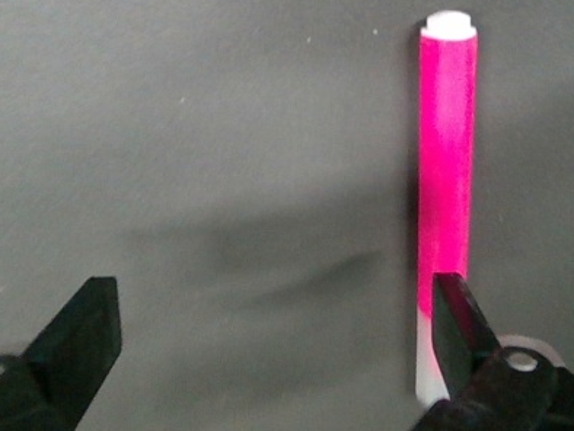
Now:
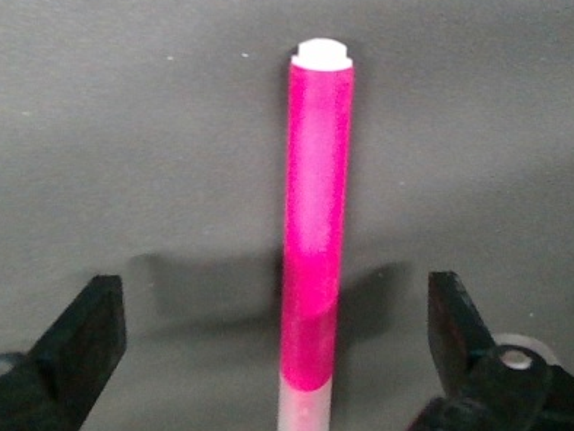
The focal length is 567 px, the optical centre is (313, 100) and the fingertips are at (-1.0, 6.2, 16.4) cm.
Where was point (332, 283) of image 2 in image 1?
[465, 229]
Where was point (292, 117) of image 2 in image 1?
[424, 83]
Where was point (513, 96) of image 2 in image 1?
out of view
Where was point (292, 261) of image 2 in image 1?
[425, 206]
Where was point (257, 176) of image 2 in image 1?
[387, 141]
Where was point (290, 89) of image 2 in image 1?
[421, 59]
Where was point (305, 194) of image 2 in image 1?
[438, 149]
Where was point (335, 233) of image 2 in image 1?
[464, 181]
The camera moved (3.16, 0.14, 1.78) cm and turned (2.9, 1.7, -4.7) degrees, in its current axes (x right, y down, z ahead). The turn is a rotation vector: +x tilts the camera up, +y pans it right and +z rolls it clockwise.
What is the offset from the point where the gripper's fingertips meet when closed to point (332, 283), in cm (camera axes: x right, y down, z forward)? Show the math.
In image 1: (465, 229)
Lens distortion: small
Without the rotation = (465, 229) rotated by (-2.9, -1.7, 4.7) degrees = (437, 270)
Parallax in x = 437 − 332 = 105 px
Pixels from centre = 437 − 313 = 124 px
Depth = (focal length × move right − pixels from centre × move ahead) ÷ parallax = (567 × 3.16 − 124 × 1.78) ÷ 105 = (1791.72 − 220.72) ÷ 105 = 1571 ÷ 105 = 15.0 cm
Right of the camera = (x − centre x) × depth ÷ focal length = (332 − 313) × 15.0 ÷ 567 = 0.5 cm
Down from the camera = (y − centre y) × depth ÷ focal length = (283 − 100) × 15.0 ÷ 567 = 4.8 cm
Offset = (right, down, depth) − fingertips = (0.5, 4.8, 15.0) − (-1.0, 6.2, 16.4) = (1.5, -1.4, -1.4) cm
Between the fingers? maybe
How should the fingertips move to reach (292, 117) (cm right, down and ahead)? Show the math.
In image 1: (424, 83)
Lens distortion: small
Without the rotation = (424, 83) rotated by (-2.9, -1.7, 4.7) degrees = (406, 120)
Parallax in x = 406 − 292 = 114 px
Pixels from centre = 406 − 313 = 93 px
Depth = (focal length × move right − pixels from centre × move ahead) ÷ parallax = (567 × 3.16 − 93 × 1.78) ÷ 114 = (1791.72 − 165.54) ÷ 114 = 1626.18 ÷ 114 = 14.3 cm
Right of the camera = (x − centre x) × depth ÷ focal length = (292 − 313) × 14.3 ÷ 567 = -0.5 cm
Down from the camera = (y − centre y) × depth ÷ focal length = (117 − 100) × 14.3 ÷ 567 = 0.4 cm
Offset = (right, down, depth) − fingertips = (-0.5, 0.4, 14.3) − (-1.0, 6.2, 16.4) = (0.5, -5.8, -2.1) cm
Between the fingers? no
